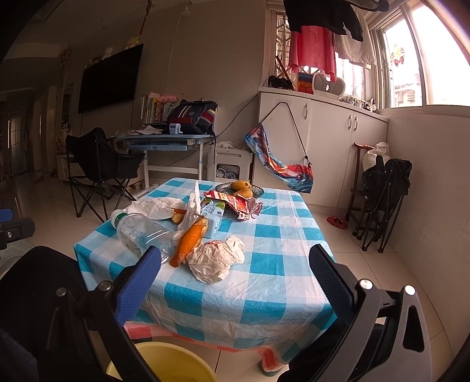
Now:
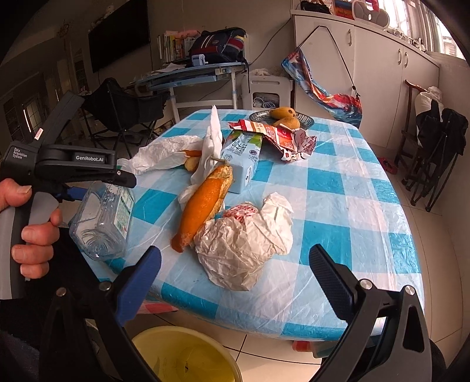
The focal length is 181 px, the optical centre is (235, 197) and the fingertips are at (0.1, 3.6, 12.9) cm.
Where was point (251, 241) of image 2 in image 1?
[222, 254]
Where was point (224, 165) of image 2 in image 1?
[203, 218]
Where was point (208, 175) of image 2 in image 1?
[193, 223]
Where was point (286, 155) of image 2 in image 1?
[241, 215]
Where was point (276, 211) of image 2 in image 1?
[234, 242]
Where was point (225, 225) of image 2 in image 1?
[207, 247]
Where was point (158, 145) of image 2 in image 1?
[150, 202]
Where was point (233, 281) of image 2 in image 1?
[212, 277]
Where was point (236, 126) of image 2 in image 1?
[208, 195]
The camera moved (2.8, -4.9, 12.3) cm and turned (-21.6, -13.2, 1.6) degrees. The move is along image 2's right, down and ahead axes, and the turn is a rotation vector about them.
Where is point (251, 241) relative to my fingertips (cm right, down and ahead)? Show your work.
In image 1: (222, 254)
Lens distortion: small
Without the rotation = (222, 254) rotated by (21.6, 13.2, -1.6) degrees = (265, 184)
Shift in y = 184 - 241 = -57 px
Pixels from centre = 184 - 197 = -13 px
Depth = (focal length * move down - pixels from centre * move ahead) / shift = (181 * (-4.9) - (-13) * 12.3) / (-57) = (-886.9 - (-159.9)) / (-57) = -727 / (-57) = 12.8 cm
Right of the camera = (x - centre x) * depth / focal length = (251 - 235) * 12.8 / 181 = 1.1 cm
Down from the camera = (y - centre y) * depth / focal length = (241 - 197) * 12.8 / 181 = 3.1 cm
From the fingertips = (right, down, depth) - fingertips = (1.1, 3.1, 12.8) - (0.1, 3.6, 12.9) = (1.0, -0.5, -0.1) cm
Is that point where the fingertips would close? yes
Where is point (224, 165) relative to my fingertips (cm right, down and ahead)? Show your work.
In image 1: (203, 218)
Lens distortion: small
Without the rotation = (203, 218) rotated by (21.6, 13.2, -1.6) degrees = (245, 149)
Shift in x = 245 - 224 = 21 px
Pixels from centre = 245 - 235 = 10 px
Depth = (focal length * move right - pixels from centre * move ahead) / shift = (181 * 2.8 - 10 * 12.3) / 21 = (506.8 - 123) / 21 = 383.8 / 21 = 18.3 cm
Right of the camera = (x - centre x) * depth / focal length = (224 - 235) * 18.3 / 181 = -1.1 cm
Down from the camera = (y - centre y) * depth / focal length = (165 - 197) * 18.3 / 181 = -3.2 cm
From the fingertips = (right, down, depth) - fingertips = (-1.1, -3.2, 18.3) - (0.1, 3.6, 12.9) = (-1.2, -6.8, 5.4) cm
Is that point where the fingertips would close? no
